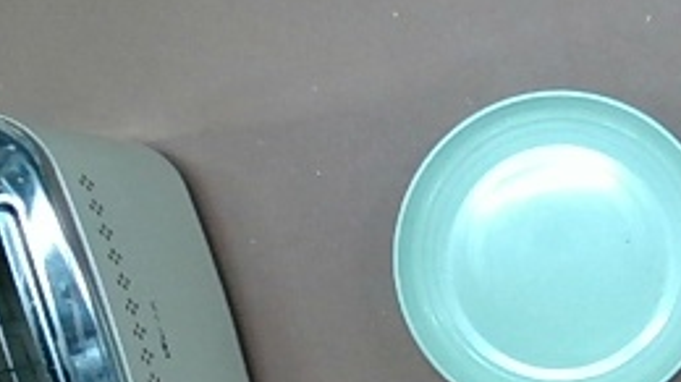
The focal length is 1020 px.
Is it left or right that the toaster needs to move in order to be horizontally centred in the image?
right

Which side of the pale mint-green plate located at (559, 247) is the toaster on in the image, left or right?
left

width of the pale mint-green plate located at (559, 247) more than 20 inches?
no

